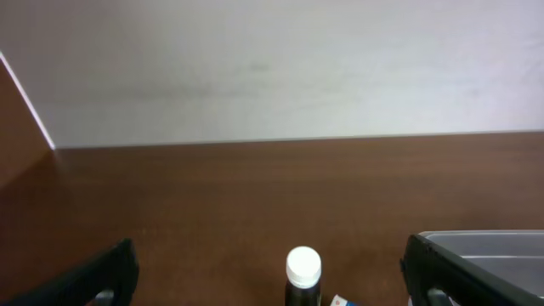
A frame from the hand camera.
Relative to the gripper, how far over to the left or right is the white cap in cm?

The sideways correction needed to align the end effector with the white cap is 2.7 cm to the right.

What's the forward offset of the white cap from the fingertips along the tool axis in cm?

The fingertips would draw level with the white cap after a forward move of 10.3 cm.

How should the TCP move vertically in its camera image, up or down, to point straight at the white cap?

The gripper, to aim squarely at the white cap, must move in the image down.

